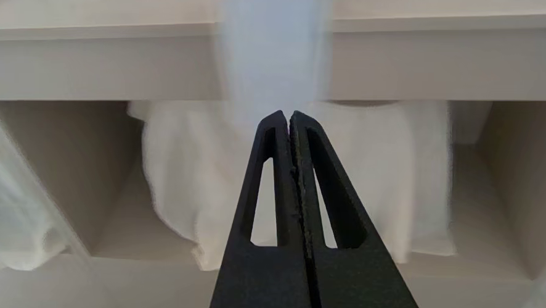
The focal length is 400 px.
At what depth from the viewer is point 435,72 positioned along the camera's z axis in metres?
0.418

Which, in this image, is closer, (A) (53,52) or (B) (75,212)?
(A) (53,52)

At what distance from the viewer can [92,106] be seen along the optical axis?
29.74 inches

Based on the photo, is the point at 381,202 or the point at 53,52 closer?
the point at 53,52

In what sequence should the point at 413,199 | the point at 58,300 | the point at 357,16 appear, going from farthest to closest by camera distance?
the point at 58,300
the point at 413,199
the point at 357,16

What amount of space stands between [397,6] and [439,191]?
0.415 metres

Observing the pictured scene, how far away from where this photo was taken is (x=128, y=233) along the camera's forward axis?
80.3 cm

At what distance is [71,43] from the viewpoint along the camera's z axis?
41.0 centimetres

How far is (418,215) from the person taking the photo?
0.714m

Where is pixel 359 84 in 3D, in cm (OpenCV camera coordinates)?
(9.3, -7.5, 43.2)

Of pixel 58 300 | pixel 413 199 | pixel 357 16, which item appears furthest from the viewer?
pixel 58 300

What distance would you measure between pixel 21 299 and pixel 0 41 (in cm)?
78.6

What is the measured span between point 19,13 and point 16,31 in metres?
0.039

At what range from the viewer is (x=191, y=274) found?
0.775 meters

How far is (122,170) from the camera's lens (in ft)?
2.900

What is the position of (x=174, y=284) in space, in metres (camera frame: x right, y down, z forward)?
(-0.206, 0.268, 0.813)

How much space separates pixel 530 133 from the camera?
0.709 m

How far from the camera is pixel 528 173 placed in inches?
28.18

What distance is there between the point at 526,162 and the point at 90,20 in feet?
2.413

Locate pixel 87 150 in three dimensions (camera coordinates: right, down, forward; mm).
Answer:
(-359, -6, 747)

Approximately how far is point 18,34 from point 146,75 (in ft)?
0.454

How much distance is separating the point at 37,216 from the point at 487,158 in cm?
95.0

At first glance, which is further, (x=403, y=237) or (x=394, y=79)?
(x=403, y=237)
